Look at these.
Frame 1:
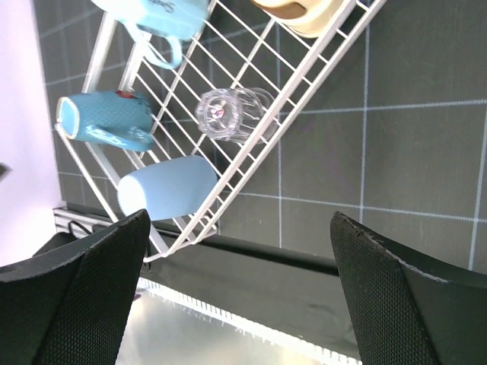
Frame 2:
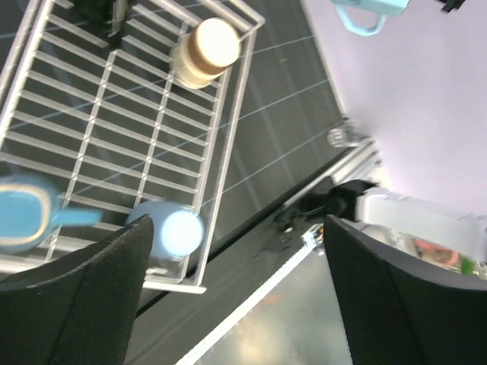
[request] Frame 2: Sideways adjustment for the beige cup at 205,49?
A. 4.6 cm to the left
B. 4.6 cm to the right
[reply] A.
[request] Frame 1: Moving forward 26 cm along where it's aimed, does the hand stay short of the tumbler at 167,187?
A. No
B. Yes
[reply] A.
